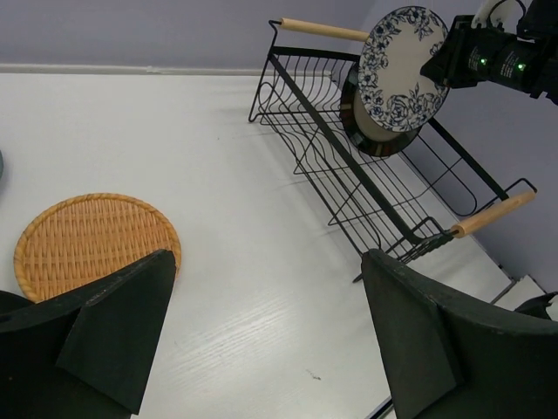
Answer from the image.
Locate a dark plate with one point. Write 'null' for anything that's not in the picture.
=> [370, 142]
